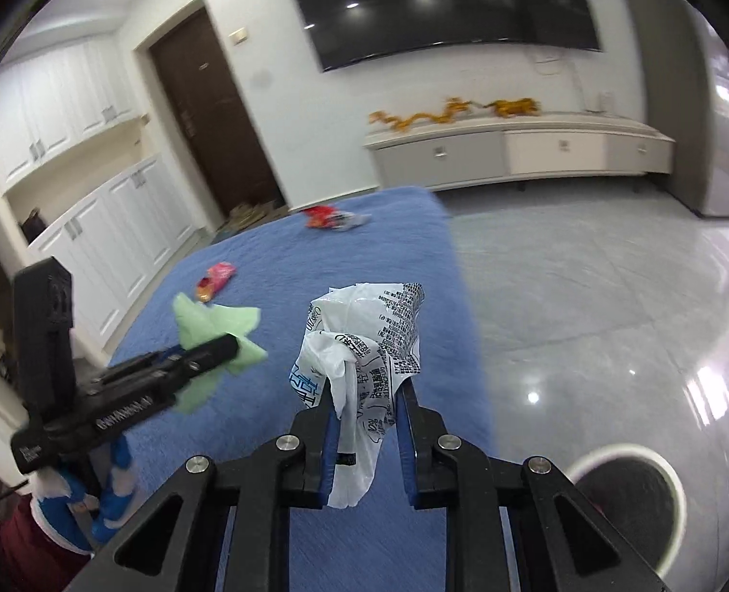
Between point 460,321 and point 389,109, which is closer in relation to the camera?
point 460,321

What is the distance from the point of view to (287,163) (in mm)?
1579

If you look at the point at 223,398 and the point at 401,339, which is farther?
the point at 223,398

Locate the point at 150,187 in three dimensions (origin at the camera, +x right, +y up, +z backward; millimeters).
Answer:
(-1698, 885, -1798)

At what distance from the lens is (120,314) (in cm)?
148.4

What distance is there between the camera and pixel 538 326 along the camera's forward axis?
737 millimetres

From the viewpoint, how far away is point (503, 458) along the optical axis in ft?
1.68

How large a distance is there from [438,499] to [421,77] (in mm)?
1624

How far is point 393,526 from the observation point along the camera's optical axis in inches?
5.28

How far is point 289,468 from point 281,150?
69.54 inches

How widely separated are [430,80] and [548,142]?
65.1 cm

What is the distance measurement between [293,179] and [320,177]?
0.17 metres

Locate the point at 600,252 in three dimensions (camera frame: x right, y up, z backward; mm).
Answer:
(897, 179, -864)

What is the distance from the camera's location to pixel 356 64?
1161 mm

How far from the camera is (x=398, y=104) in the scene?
1.29 m

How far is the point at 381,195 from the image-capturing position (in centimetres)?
47.9

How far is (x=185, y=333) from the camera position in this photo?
0.580 feet

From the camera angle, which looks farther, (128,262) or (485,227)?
(128,262)

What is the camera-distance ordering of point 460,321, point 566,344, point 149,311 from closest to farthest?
point 460,321 < point 149,311 < point 566,344

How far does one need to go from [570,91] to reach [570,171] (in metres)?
0.53

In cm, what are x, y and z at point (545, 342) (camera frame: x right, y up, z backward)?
(49.1, -12.0, -69.2)

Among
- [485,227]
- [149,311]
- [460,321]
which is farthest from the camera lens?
[485,227]

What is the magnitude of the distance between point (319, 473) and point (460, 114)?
1.57 meters
